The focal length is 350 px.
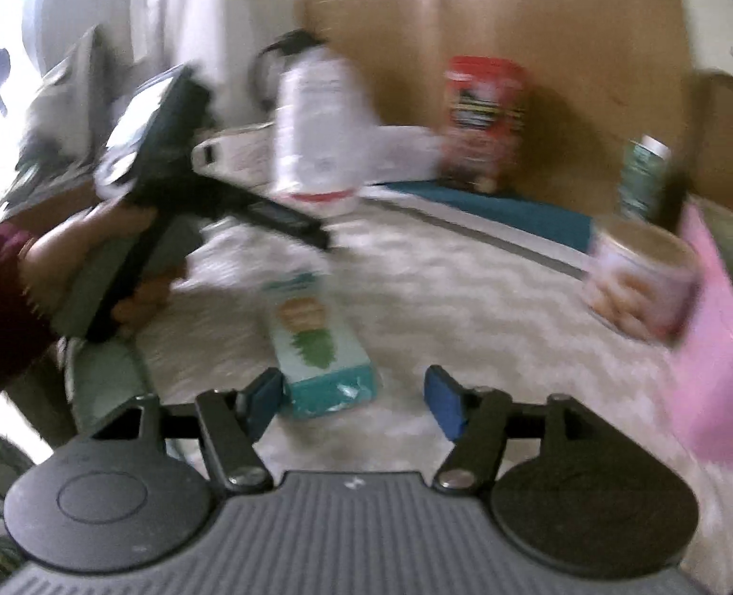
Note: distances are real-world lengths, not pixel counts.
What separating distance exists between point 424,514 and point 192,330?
0.652 feet

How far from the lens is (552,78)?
0.374 metres

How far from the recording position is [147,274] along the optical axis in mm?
188

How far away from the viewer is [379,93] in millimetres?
592

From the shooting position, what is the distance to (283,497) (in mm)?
50

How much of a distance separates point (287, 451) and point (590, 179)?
0.495 m

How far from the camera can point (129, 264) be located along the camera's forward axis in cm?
17.4

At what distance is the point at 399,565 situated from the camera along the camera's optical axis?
3.7 cm

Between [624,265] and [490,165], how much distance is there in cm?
28.4

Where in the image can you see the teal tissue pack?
[321,360]

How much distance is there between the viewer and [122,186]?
5.84 inches

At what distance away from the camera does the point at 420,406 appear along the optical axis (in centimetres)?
15.5

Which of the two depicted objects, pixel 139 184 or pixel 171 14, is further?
pixel 171 14

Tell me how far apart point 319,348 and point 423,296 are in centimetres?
9.8

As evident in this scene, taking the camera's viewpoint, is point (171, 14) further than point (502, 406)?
Yes

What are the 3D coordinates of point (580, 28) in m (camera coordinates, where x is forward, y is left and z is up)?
(0.301, -0.297, 0.361)

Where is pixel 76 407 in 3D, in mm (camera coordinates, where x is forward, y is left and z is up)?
(143, 166, -66)

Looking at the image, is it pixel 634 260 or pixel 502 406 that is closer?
pixel 502 406
